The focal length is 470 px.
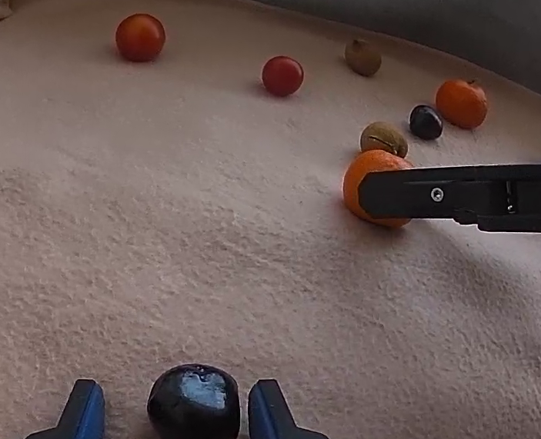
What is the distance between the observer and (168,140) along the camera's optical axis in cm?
21.6

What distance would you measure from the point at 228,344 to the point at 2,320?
70mm

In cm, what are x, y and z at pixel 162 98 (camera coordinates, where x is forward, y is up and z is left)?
(24.6, 6.7, 5.6)

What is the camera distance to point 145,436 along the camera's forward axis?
11.3 cm

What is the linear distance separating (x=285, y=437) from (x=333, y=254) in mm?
106

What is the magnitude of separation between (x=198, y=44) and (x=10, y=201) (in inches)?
7.88

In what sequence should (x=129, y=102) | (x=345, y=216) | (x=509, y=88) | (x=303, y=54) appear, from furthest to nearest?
(x=509, y=88), (x=303, y=54), (x=129, y=102), (x=345, y=216)

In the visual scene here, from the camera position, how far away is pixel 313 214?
20.3cm

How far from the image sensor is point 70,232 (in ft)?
0.51

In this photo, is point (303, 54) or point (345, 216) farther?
point (303, 54)

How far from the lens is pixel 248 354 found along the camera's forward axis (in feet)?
0.47

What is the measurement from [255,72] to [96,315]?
215mm

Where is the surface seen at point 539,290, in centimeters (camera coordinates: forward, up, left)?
(21.7, -3.2, -14.2)

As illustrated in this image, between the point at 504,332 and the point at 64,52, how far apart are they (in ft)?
0.93

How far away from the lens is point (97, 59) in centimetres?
26.4

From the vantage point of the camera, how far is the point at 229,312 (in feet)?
0.50

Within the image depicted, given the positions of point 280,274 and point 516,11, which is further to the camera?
point 516,11

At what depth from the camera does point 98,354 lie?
0.13m

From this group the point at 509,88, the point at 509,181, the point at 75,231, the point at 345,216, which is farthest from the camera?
the point at 509,88

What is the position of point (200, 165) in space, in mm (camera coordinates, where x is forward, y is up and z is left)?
(207, 24, 30)

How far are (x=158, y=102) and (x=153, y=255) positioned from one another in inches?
4.39

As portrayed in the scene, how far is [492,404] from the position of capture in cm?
15.4

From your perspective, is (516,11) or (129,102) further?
(516,11)
